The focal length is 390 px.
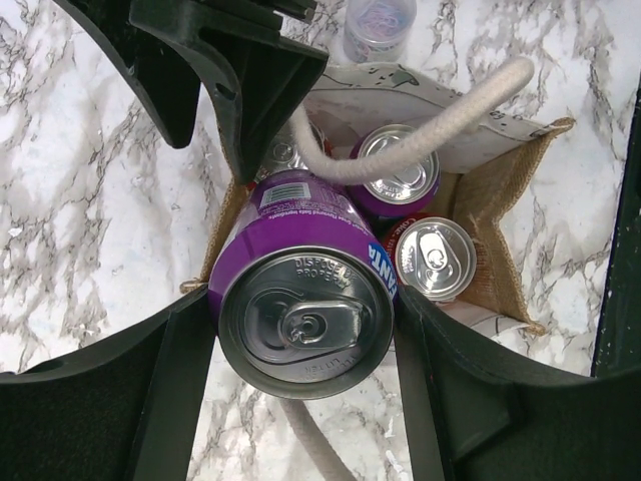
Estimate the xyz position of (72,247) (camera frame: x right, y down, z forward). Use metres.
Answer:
(-0.237, 0.001, 0.366)

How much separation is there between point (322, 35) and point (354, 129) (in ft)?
0.513

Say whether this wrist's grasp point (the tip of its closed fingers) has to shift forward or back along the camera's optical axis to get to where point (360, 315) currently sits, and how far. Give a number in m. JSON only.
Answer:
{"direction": "back", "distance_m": 0.030}

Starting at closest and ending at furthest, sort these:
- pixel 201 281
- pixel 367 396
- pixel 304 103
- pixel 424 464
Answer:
pixel 424 464 → pixel 201 281 → pixel 304 103 → pixel 367 396

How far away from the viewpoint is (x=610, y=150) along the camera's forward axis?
1.254ft

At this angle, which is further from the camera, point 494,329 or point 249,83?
point 494,329

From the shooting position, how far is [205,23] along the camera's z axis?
0.369 ft

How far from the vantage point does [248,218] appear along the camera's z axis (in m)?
0.132

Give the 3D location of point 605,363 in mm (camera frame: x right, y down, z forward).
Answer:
(267, 112, 369)

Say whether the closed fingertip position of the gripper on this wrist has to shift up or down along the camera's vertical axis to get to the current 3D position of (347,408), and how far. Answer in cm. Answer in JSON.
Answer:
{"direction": "down", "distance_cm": 13.1}

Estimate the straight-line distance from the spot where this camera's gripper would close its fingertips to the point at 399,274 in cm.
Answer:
11.7

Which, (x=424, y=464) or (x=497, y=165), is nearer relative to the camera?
(x=424, y=464)

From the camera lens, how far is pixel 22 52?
1.241ft

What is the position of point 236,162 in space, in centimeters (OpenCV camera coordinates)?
(-4.4, -4.1, 19.6)

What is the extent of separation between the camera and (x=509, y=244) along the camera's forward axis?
37.4 centimetres

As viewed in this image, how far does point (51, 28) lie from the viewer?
0.380 meters

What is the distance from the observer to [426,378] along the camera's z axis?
0.094m

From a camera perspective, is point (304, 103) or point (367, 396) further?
point (367, 396)

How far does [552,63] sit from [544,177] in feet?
0.381

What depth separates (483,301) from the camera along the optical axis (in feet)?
0.856

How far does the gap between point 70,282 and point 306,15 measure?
0.327m

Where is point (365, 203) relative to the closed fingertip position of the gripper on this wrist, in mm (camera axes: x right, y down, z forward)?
(35, -47, 118)

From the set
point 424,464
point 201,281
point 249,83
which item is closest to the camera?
point 424,464

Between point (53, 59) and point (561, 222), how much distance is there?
0.518 meters

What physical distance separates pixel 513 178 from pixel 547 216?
0.555 feet

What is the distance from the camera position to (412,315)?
11.0 centimetres

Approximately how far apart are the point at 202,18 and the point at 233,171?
0.101 meters
